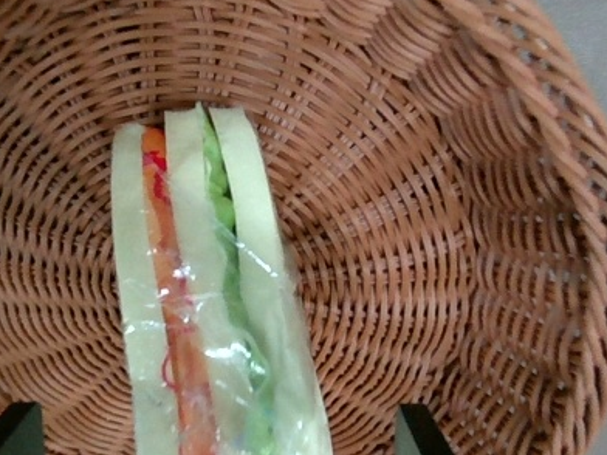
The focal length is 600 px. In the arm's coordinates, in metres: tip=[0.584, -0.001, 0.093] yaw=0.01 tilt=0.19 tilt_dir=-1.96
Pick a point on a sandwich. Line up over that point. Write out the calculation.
Sandwich: pixel (209, 367)
Spot straight below the gripper: (224, 412)
Gap right in the picture ≈ -0.005 m
Gap up in the picture ≈ 0.010 m
Picture right, in the arm's axes = (cos(yaw), sin(yaw)) = (cos(0.01), sin(0.01)) = (1.000, 0.010)
Picture up, in the arm's axes = (-sin(yaw), cos(yaw)) = (-0.010, 1.000)
Move = gap right × picture right + gap up × picture up = -0.005 × (1.000, 0.010) + 0.010 × (-0.010, 1.000) = (-0.005, 0.010) m
Target = tip + move = (0.584, -0.001) + (-0.005, 0.010) = (0.579, 0.009) m
Length of the move = √((-0.005)² + 0.010²) = 0.011 m
Lined up before the move (within 0.02 m)? 0.011 < 0.02, so yes
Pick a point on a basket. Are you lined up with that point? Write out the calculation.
Basket: pixel (451, 149)
Spot straight below the gripper: (224, 412)
Gap right in the picture ≈ 0.073 m
Gap up in the picture ≈ 0.054 m
Picture right, in the arm's axes = (cos(yaw), sin(yaw)) = (cos(0.01), sin(0.01)) = (1.000, 0.010)
Picture up, in the arm's axes = (-sin(yaw), cos(yaw)) = (-0.010, 1.000)
Move = gap right × picture right + gap up × picture up = 0.073 × (1.000, 0.010) + 0.054 × (-0.010, 1.000) = (0.072, 0.055) m
Target = tip + move = (0.584, -0.001) + (0.072, 0.055) = (0.656, 0.054) m
Length of the move = √(0.072² + 0.055²) = 0.091 m
Lined up (within 0.02 m)? 0.091 ≥ 0.02, so no
